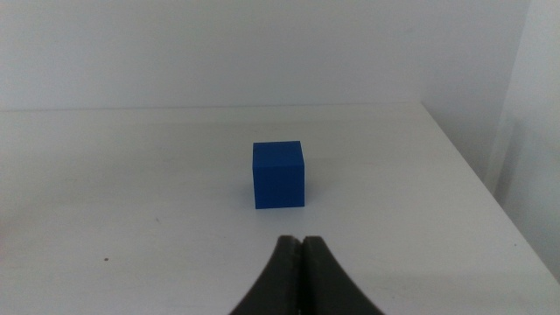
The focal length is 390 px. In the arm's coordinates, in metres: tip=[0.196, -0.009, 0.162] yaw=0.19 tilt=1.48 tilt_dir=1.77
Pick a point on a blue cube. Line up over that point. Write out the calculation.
Blue cube: at (278, 176)
Going straight down, the gripper lands: below the picture
Gap right in the picture: about -0.012 m
Gap up in the picture: about 0.247 m
Picture right, in the arm's axes = (cos(yaw), sin(yaw)) = (cos(0.19), sin(0.19)) = (0.982, 0.189)
Picture up, in the arm's axes = (-sin(yaw), cos(yaw)) = (-0.189, 0.982)
Move = gap right * picture right + gap up * picture up = -0.012 * (0.982, 0.189) + 0.247 * (-0.189, 0.982) = (-0.058, 0.240) m
Target = tip + move = (0.196, -0.009) + (-0.058, 0.240) = (0.138, 0.231) m
Length of the move = sqrt((-0.058)^2 + 0.240^2) = 0.247 m
Lined up before the move (within 0.02 m)? 0.247 >= 0.02, so no
